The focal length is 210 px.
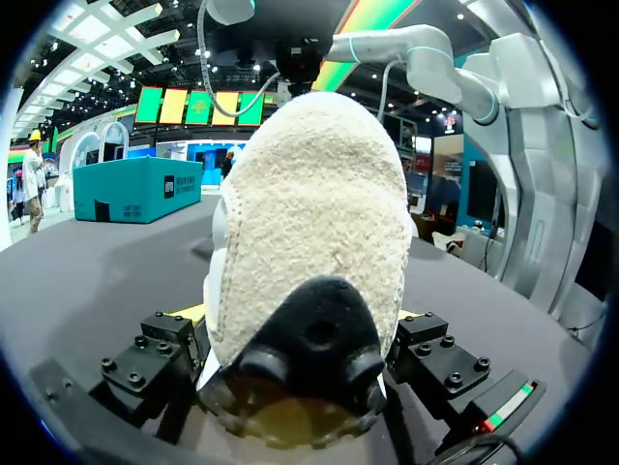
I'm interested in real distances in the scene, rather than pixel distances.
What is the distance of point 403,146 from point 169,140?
5.439m

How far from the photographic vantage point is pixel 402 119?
225.2 centimetres

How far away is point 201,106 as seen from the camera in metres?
4.224

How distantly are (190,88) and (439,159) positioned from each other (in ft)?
21.854

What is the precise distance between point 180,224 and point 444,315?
1.479ft

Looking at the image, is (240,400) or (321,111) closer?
(240,400)

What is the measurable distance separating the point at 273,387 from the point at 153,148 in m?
6.124

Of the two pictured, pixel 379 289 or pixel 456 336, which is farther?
pixel 456 336

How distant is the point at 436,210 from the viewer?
379.2 centimetres

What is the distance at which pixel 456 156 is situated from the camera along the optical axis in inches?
127.97

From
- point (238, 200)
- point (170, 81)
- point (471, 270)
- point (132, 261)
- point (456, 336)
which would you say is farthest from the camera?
point (170, 81)

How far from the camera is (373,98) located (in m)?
4.487

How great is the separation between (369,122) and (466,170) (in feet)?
8.709

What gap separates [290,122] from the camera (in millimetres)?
67

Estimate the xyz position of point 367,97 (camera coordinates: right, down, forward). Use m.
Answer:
(1.736, -3.650, 4.500)

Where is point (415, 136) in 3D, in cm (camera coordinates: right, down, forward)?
(154.7, -131.9, 229.3)

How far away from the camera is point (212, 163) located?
14.831 ft

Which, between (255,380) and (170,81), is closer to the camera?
(255,380)

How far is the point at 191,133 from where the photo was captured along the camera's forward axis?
14.293ft

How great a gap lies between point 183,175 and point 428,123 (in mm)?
5514

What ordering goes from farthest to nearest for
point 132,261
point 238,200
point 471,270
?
point 471,270
point 132,261
point 238,200

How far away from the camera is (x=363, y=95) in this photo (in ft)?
14.697

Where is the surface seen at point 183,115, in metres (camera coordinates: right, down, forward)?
(-3.218, -3.118, 4.161)
